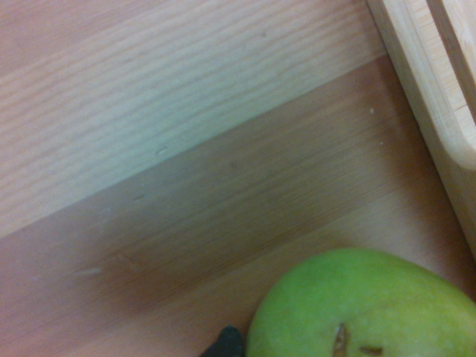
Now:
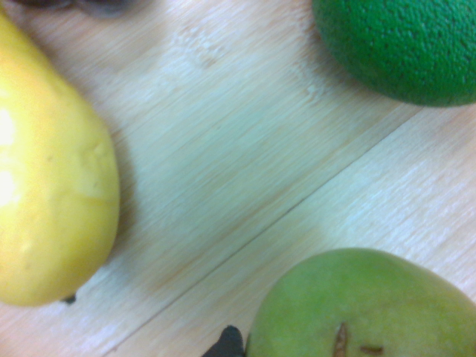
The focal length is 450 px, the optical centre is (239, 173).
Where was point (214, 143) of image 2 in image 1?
out of view
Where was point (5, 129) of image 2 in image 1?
out of view
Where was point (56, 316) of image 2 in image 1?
out of view
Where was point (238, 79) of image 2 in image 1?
out of view
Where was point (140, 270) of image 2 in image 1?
out of view
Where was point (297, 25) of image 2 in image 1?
out of view
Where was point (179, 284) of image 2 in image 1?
out of view
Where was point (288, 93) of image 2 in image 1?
out of view
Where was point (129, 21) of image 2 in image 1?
out of view
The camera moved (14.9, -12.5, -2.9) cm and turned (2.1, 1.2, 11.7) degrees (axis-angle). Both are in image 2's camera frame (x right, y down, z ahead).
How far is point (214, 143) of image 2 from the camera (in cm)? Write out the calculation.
In image 1: out of view, so can't triangulate
Depth by eye ≈ 19.4 cm
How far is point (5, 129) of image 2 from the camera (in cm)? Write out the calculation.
In image 1: out of view, so can't triangulate
Depth by eye ≈ 13.8 cm
